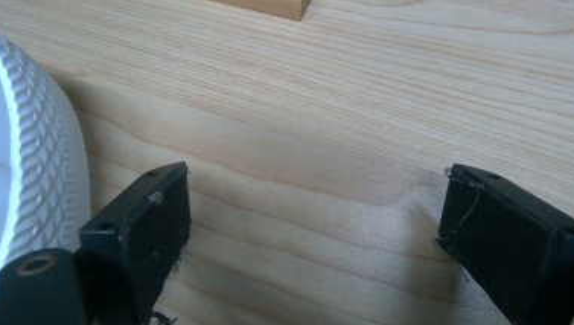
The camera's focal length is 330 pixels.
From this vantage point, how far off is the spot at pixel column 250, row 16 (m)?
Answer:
The spot at pixel column 250, row 16 sits about 0.151 metres away.
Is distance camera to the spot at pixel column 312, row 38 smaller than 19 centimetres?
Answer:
Yes.
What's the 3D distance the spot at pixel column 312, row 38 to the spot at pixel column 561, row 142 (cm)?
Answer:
Looks like 10.1 centimetres.
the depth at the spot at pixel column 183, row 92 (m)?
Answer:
That's 0.129 metres.
